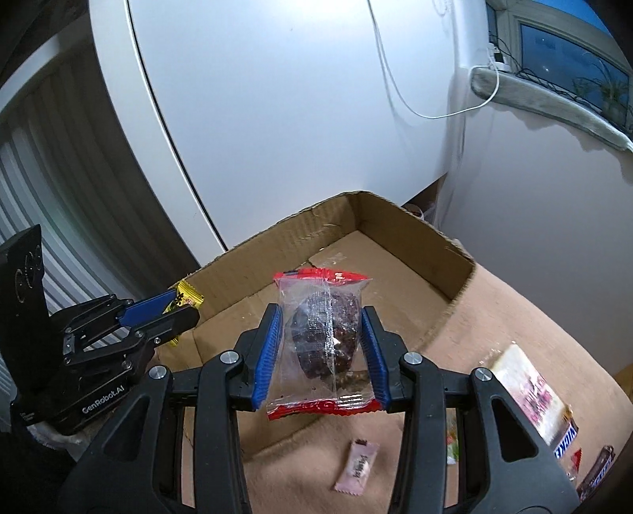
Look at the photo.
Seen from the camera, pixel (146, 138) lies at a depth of 17.4 cm.
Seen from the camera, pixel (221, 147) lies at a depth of 24.0 cm.
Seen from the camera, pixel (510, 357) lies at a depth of 13.6 cm.
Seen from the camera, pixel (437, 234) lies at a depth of 20.4 cm.
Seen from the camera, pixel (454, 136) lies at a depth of 52.2 cm.
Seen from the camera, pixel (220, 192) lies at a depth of 26.8 cm.
